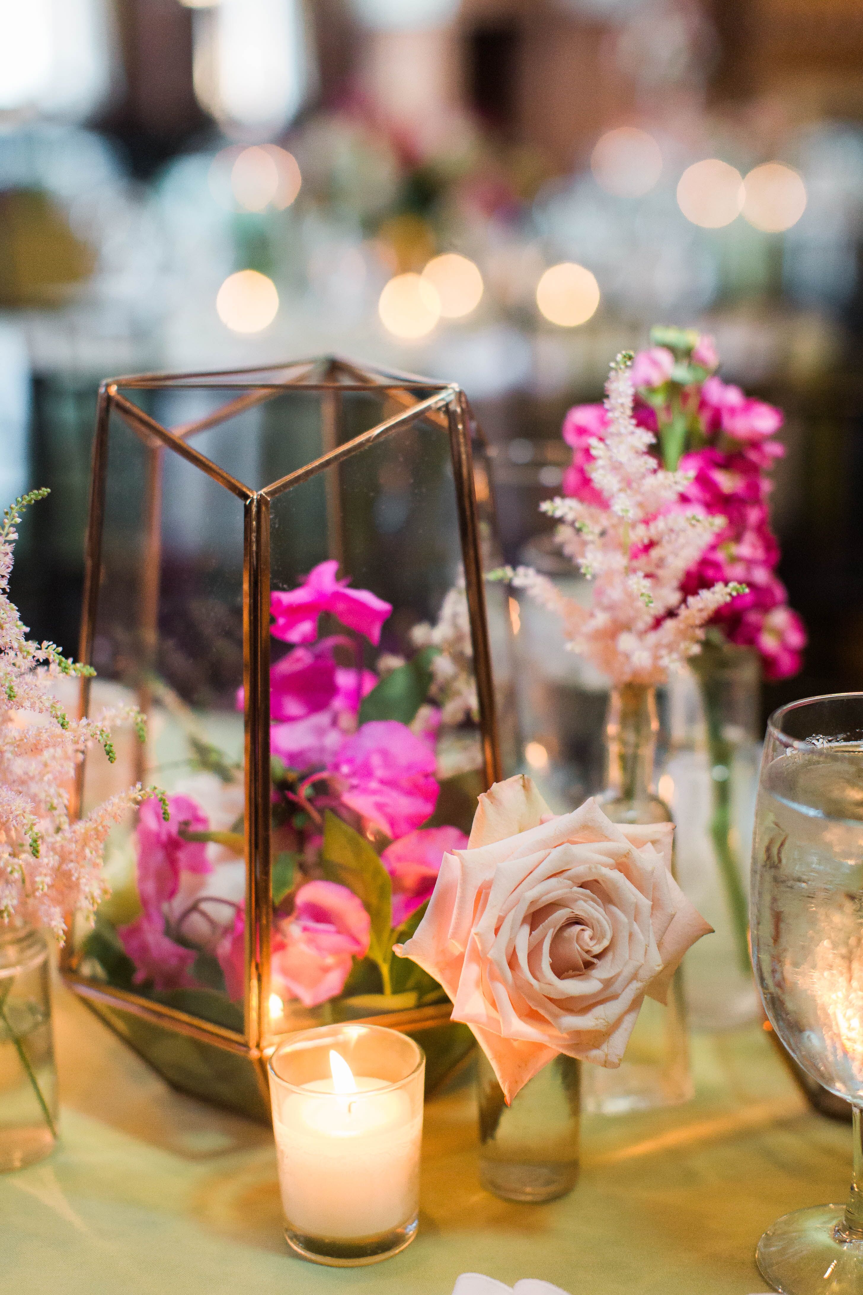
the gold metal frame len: 0.240m
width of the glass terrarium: 0.141m
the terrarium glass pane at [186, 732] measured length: 0.190m
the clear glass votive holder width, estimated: 0.042m
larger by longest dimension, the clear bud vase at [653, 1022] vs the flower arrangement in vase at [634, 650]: The flower arrangement in vase
